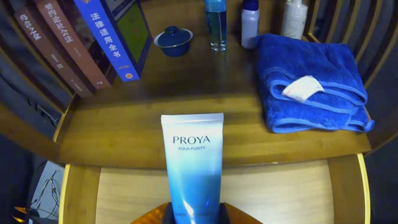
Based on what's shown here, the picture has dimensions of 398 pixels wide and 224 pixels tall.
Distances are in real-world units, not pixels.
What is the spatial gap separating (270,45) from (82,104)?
1.184ft

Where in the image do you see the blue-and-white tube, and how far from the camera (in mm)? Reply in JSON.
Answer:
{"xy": [194, 175], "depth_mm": 110}

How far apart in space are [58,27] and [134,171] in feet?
1.122

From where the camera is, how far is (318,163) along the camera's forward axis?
1.025 ft

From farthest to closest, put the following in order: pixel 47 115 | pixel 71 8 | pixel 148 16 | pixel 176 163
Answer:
pixel 47 115, pixel 148 16, pixel 71 8, pixel 176 163

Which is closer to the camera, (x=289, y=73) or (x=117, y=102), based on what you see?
(x=289, y=73)

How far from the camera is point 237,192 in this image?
1.008 feet

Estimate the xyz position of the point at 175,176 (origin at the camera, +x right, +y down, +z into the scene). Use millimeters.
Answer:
(-14, 45, 111)

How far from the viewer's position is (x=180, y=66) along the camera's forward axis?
14.53 inches

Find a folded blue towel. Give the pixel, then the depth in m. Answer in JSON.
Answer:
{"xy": [311, 81], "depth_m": 0.214}

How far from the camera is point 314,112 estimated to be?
0.718 feet

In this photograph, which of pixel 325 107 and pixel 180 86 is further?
pixel 180 86

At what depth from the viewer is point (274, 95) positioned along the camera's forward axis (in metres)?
0.233

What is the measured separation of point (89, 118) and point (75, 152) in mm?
78

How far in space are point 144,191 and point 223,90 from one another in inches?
10.21

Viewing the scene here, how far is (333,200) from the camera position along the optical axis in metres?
0.262

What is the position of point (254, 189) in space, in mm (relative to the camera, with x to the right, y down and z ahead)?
(100, 155, 306)

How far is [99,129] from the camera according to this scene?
0.296m

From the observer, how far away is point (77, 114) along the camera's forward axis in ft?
1.064
